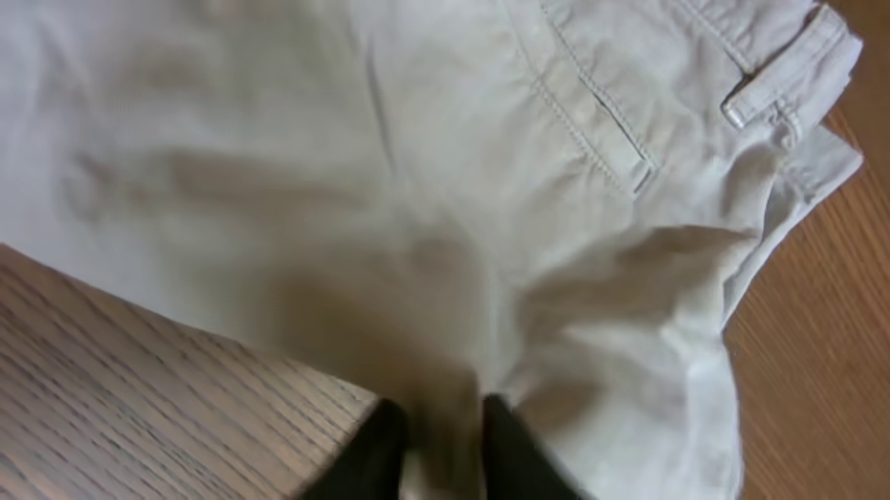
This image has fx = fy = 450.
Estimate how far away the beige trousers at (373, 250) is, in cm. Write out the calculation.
True size: about 31.4 cm
Edges: (20, 250), (772, 250)
Size in pixels = 772 - 20 = 752 px
Depth = focal length * true size / size in pixels = 450 * 31.4 / 752 = 18.8 cm
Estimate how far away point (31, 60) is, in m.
0.141
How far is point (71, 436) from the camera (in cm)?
16.3
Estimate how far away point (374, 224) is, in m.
0.179
